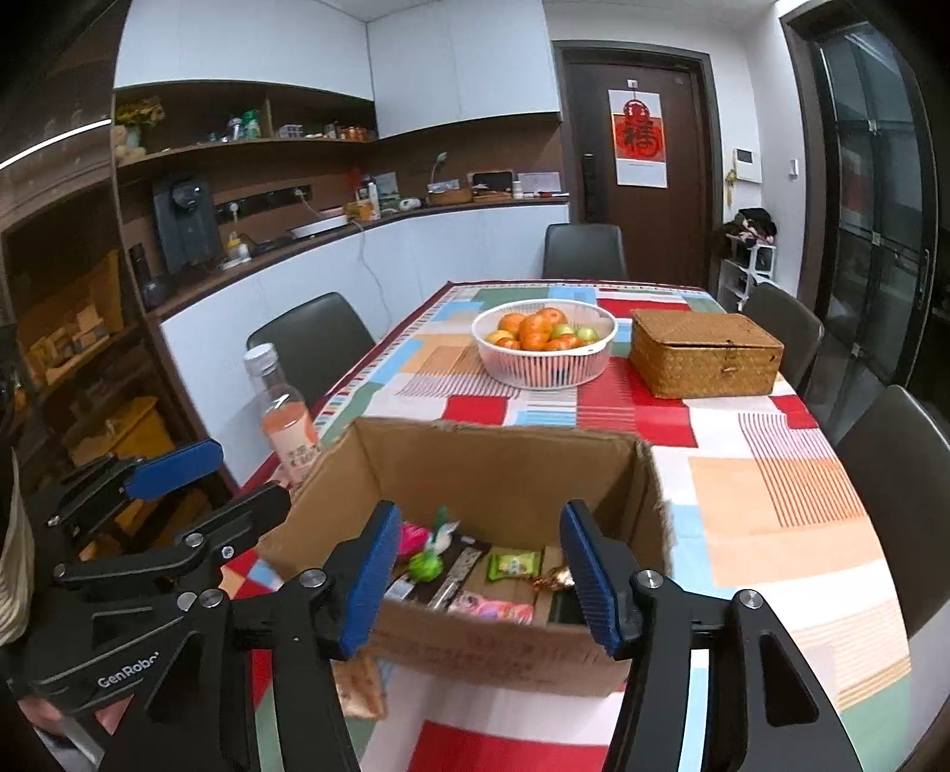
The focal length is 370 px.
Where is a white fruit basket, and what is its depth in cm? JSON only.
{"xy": [545, 371], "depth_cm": 54.9}
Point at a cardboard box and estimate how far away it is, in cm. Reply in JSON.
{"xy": [506, 481], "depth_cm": 28.7}
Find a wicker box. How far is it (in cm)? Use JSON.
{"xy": [687, 355], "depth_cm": 47.4}
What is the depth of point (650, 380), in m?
0.537
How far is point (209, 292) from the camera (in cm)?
78.4
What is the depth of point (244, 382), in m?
0.951
